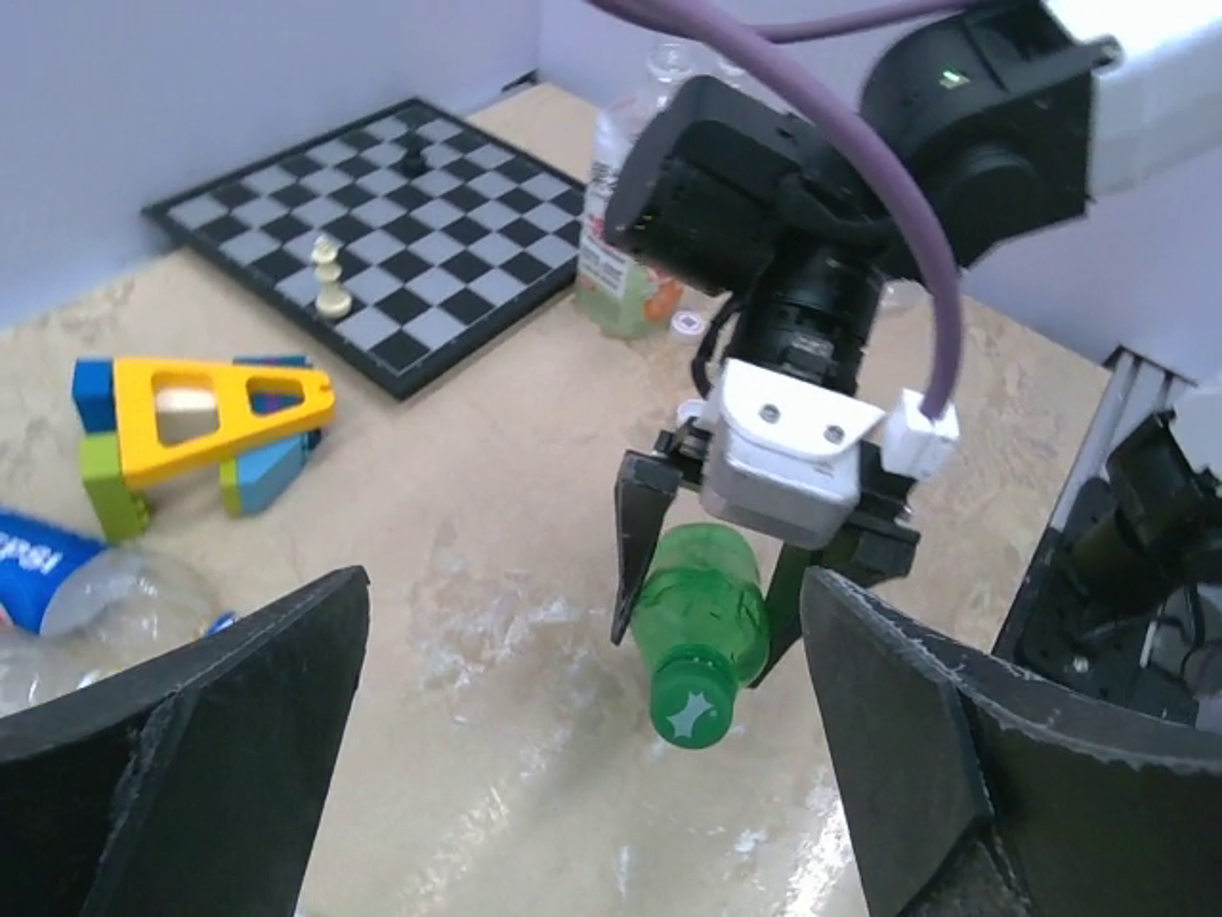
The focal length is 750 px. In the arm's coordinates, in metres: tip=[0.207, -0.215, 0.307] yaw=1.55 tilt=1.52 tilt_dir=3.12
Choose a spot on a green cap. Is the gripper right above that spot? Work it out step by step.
Green cap: at (694, 688)
Going straight down, the gripper lands at: (528, 875)
Offset right in the image ≈ 0.049 m
Offset up in the image ≈ 0.028 m
Image right, in the arm's axes = (cos(yaw), sin(yaw)) = (cos(1.55), sin(1.55)) = (0.021, 1.000)
Image up, in the arm's axes = (-sin(yaw), cos(yaw)) = (-1.000, 0.021)
Move = offset right · image right + offset up · image up = 0.049 · (0.021, 1.000) + 0.028 · (-1.000, 0.021) = (-0.027, 0.050) m
Target = tip + move = (0.207, -0.215) + (-0.027, 0.050) = (0.180, -0.165) m
Distance to move = √((-0.027)² + 0.050²) = 0.057 m
Lined up (within 0.02 m)? 0.057 ≥ 0.02, so no
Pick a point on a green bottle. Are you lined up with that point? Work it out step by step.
Green bottle: at (697, 616)
Going straight down, the gripper lands at: (528, 875)
Offset right in the image ≈ 0.058 m
Offset up in the image ≈ 0.068 m
Image right, in the arm's axes = (cos(yaw), sin(yaw)) = (cos(1.55), sin(1.55)) = (0.021, 1.000)
Image up, in the arm's axes = (-sin(yaw), cos(yaw)) = (-1.000, 0.021)
Move = offset right · image right + offset up · image up = 0.058 · (0.021, 1.000) + 0.068 · (-1.000, 0.021) = (-0.067, 0.059) m
Target = tip + move = (0.207, -0.215) + (-0.067, 0.059) = (0.140, -0.156) m
Distance to move = √((-0.067)² + 0.059²) = 0.089 m
Lined up (within 0.02 m)? 0.089 ≥ 0.02, so no
